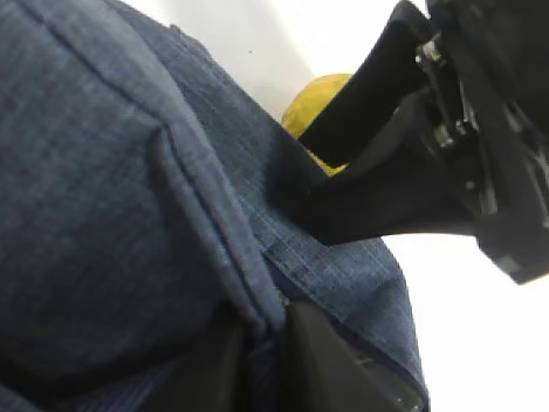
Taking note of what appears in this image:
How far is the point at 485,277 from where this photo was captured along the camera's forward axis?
37.6 cm

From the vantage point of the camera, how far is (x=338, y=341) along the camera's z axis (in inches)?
4.00

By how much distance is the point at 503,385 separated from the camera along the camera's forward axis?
372 mm

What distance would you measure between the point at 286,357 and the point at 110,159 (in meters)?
0.049

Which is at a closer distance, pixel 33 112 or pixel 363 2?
pixel 33 112

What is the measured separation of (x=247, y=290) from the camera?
10.5 centimetres

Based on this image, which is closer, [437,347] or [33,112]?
[33,112]

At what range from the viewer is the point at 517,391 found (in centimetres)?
37.5

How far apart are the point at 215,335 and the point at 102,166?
1.49 inches

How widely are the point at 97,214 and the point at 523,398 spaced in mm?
346

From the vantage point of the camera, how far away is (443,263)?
0.365m

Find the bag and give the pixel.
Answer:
[56, 186]

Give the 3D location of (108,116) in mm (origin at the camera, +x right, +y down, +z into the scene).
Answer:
(-30, -16, 103)

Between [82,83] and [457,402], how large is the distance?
324mm

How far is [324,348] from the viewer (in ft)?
0.323

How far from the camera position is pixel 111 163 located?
0.107m

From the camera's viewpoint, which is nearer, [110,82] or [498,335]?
[110,82]

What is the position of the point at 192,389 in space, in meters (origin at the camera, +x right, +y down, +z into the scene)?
(-0.012, 0.026, 0.084)
